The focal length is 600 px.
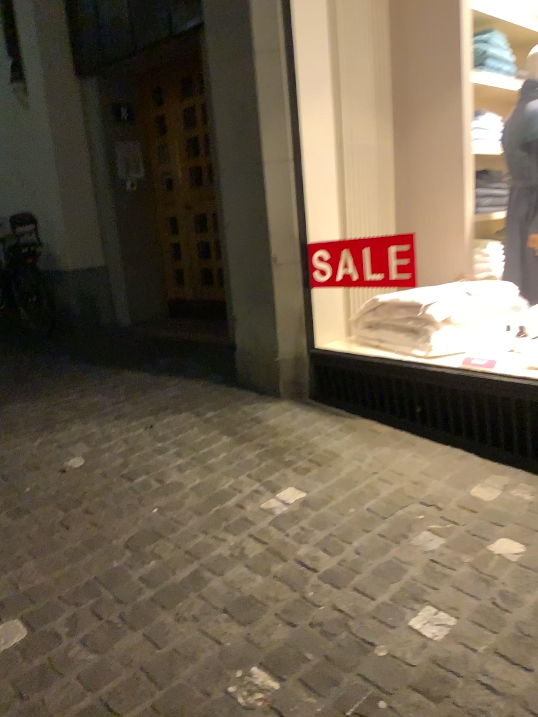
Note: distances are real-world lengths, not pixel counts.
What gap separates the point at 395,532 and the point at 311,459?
2.16 feet

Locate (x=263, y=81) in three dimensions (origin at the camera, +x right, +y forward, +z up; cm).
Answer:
(-2, 309, 139)

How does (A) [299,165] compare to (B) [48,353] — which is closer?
(A) [299,165]

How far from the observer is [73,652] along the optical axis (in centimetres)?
164

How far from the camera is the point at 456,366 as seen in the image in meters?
2.71

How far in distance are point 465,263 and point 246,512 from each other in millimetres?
2254

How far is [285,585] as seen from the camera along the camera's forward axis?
186 cm

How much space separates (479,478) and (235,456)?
1066 millimetres

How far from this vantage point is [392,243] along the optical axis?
294 centimetres

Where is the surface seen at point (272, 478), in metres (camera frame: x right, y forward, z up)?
(0.02, 2.54, -0.54)

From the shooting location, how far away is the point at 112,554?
2.07 metres

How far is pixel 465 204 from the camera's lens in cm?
365

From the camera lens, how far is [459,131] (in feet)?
11.8

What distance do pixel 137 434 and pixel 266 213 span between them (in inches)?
53.6

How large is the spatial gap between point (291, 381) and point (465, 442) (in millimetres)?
989

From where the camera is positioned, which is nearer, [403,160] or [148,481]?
[148,481]

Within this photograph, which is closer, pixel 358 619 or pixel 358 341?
pixel 358 619

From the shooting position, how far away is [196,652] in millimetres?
1610

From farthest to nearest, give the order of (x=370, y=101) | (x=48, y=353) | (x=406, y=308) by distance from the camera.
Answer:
(x=48, y=353) > (x=370, y=101) > (x=406, y=308)

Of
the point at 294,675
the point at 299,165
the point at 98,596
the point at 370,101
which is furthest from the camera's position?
the point at 370,101

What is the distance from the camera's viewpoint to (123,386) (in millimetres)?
3865

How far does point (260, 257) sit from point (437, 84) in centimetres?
155

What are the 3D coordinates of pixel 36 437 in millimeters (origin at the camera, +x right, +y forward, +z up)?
(-1214, 3143, -453)
